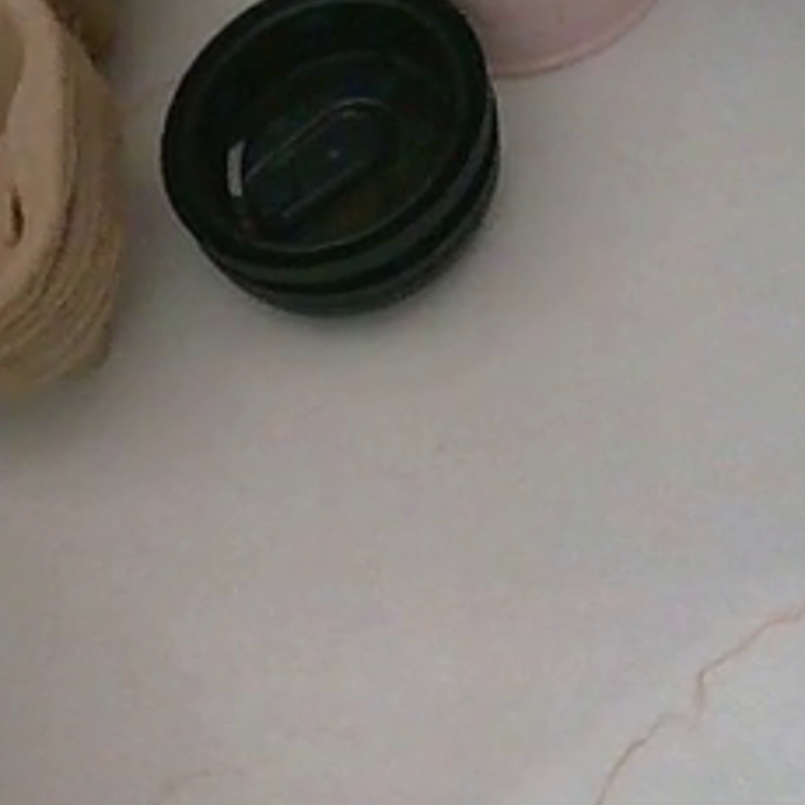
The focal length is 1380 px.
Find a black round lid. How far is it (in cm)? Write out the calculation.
Location: (327, 145)
Edge pixels: (205, 251), (473, 36)
Size in the image = √((473 − 205)² + (251 − 36)²) = 344 px
Physical size ≈ 8.8 cm
Distance = focal length × physical size / size in the image = 1380 × 8.8 / 344 = 35.3 cm
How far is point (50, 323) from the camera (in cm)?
34.9
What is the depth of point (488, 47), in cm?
38.6
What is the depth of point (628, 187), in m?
0.38
